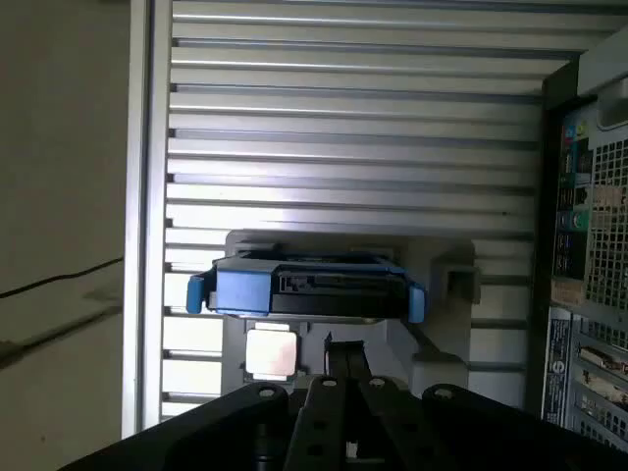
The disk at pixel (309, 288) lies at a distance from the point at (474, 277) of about 16.5 cm.
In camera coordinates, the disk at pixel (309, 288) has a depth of 18.8 cm.
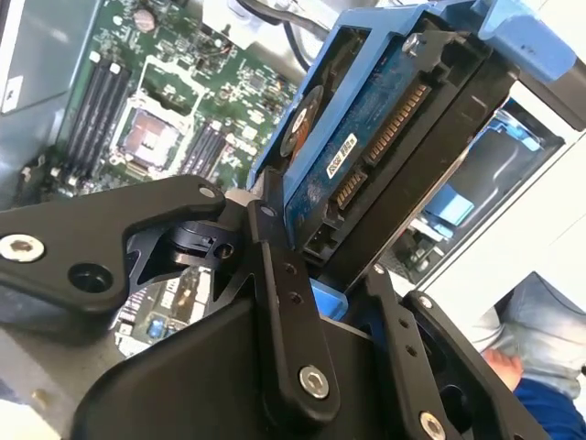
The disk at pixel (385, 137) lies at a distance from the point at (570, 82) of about 26.9 cm.
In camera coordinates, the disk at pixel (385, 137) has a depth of 9.8 cm.
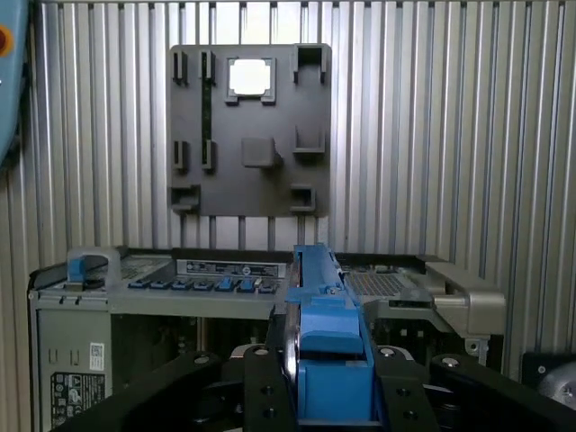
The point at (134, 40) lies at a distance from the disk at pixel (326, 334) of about 49.1 cm.
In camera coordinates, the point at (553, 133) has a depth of 44.5 cm.
